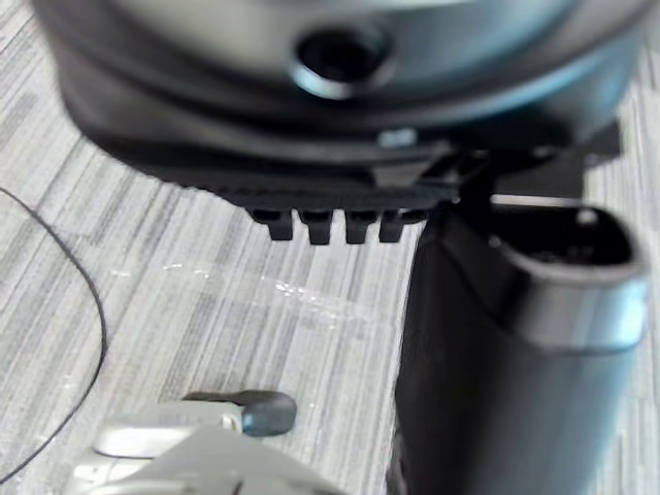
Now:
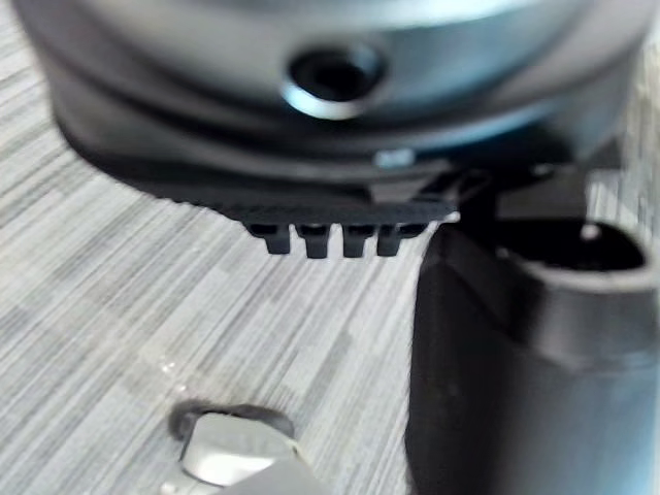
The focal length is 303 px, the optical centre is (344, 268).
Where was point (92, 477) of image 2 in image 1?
[303, 417]
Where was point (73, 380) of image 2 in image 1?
[261, 351]
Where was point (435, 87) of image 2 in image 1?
moved
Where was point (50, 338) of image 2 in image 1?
[231, 326]
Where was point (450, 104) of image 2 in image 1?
moved
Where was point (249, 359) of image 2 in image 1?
[378, 300]
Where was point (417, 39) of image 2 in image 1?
moved
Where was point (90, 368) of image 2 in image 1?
[269, 339]
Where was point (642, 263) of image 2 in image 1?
on the gripper
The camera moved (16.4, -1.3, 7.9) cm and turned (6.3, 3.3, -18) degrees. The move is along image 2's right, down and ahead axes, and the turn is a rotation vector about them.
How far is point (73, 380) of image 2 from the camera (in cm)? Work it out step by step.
Match in image 1: (261, 351)
Lens distortion: small
Corrected for the turn = (261, 351) rotated by (-6.3, -3.3, 18) degrees = (211, 355)
Shift in x = 211 - 73 = 138 px
Pixels from centre = 211 - 344 = -133 px
Depth = (focal length * move right - pixels from centre * move ahead) / shift = (303 * 16.4 - (-133) * 7.9) / 138 = (4969.2 - (-1050.7)) / 138 = 6019.9 / 138 = 43.6 cm
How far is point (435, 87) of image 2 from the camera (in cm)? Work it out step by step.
Match in image 1: it moved, so can't triangulate
Depth by eye: about 4.4 cm
